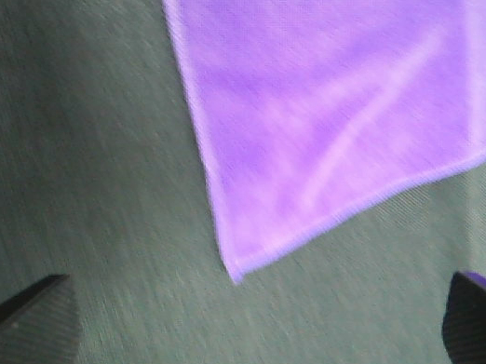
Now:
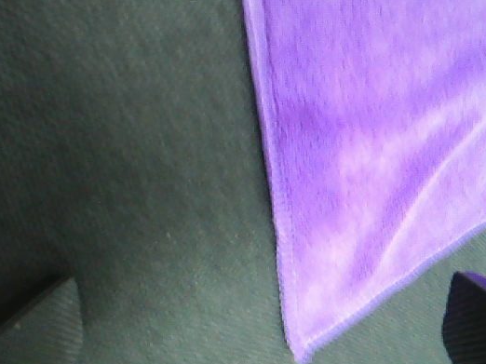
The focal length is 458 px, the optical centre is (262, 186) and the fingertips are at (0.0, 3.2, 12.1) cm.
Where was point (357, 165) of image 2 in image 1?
[270, 120]
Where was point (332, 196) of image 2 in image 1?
[250, 144]
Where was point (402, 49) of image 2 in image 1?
[300, 34]
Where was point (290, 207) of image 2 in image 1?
[214, 149]
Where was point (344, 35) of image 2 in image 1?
[249, 23]
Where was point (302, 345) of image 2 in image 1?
[234, 263]
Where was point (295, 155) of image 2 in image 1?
[215, 109]
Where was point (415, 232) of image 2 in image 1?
[333, 182]
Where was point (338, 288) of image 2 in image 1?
[264, 220]
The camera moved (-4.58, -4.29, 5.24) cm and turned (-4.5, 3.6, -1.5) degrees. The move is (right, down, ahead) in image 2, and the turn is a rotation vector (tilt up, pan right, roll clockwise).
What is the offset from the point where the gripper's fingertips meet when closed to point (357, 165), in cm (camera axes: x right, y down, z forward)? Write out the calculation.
In image 1: (270, 120)
Lens distortion: small
Corrected for the turn = (270, 120) rotated by (4.5, -3.6, 1.5) degrees = (243, 83)
Parallax in x = 243 - 357 = -114 px
Pixels from centre = 243 - 262 = -19 px
Depth = (focal length * move right - pixels from centre * move ahead) / parallax = (458 * (-4.58) - (-19) * 5.24) / (-114) = (-2097.64 - (-99.56)) / (-114) = -1998.08 / (-114) = 17.5 cm
Right of the camera = (x - centre x) * depth / focal length = (357 - 262) * 17.5 / 458 = 3.6 cm
Down from the camera = (y - centre y) * depth / focal length = (165 - 186) * 17.5 / 458 = -0.8 cm
From the fingertips = (right, down, depth) - fingertips = (3.6, -0.8, 17.5) - (0.0, 3.2, 12.1) = (3.6, -4.0, 5.4) cm
Between the fingers? no
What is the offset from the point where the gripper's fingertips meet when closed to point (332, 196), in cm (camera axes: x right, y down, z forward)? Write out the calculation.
In image 1: (250, 144)
Lens distortion: small
Corrected for the turn = (250, 144) rotated by (4.5, -3.6, 1.5) degrees = (222, 106)
Parallax in x = 222 - 332 = -110 px
Pixels from centre = 222 - 262 = -40 px
Depth = (focal length * move right - pixels from centre * move ahead) / parallax = (458 * (-4.58) - (-40) * 5.24) / (-110) = (-2097.64 - (-209.6)) / (-110) = -1888.04 / (-110) = 17.2 cm
Right of the camera = (x - centre x) * depth / focal length = (332 - 262) * 17.2 / 458 = 2.6 cm
Down from the camera = (y - centre y) * depth / focal length = (196 - 186) * 17.2 / 458 = 0.4 cm
From the fingertips = (right, down, depth) - fingertips = (2.6, 0.4, 17.2) - (0.0, 3.2, 12.1) = (2.6, -2.8, 5.1) cm
Between the fingers? no
